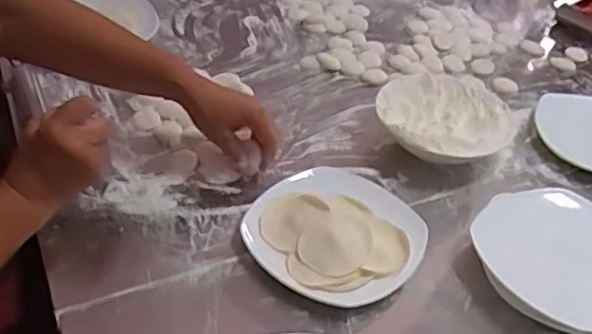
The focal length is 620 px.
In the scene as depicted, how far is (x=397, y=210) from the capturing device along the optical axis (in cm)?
68.9

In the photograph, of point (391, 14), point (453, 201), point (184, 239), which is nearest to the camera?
point (184, 239)

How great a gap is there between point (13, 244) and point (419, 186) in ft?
1.465

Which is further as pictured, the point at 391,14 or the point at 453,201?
the point at 391,14

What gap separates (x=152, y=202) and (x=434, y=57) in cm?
52.0

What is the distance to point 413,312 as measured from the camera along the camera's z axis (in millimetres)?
597

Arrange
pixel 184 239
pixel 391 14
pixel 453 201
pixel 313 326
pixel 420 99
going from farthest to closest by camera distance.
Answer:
1. pixel 391 14
2. pixel 420 99
3. pixel 453 201
4. pixel 184 239
5. pixel 313 326

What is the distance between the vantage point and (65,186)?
23.96 inches

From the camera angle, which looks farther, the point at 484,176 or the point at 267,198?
the point at 484,176

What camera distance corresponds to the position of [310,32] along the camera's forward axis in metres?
1.006

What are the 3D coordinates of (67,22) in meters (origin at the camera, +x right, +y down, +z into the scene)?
(-0.240, -0.152, 0.648)

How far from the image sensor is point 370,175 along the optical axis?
0.742m

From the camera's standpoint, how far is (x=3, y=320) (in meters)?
0.637

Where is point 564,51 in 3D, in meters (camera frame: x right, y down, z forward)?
(0.439, -0.189, 1.009)

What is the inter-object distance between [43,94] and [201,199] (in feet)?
0.964

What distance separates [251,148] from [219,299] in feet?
0.606

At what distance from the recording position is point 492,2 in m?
1.168

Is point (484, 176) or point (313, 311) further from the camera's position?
point (484, 176)

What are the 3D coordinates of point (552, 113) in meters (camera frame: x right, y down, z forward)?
(0.360, -0.075, 0.864)

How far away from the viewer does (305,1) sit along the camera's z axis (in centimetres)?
108.4

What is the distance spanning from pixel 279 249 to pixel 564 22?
76.7cm

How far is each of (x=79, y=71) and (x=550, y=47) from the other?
829 mm

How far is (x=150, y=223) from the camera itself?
0.662 meters
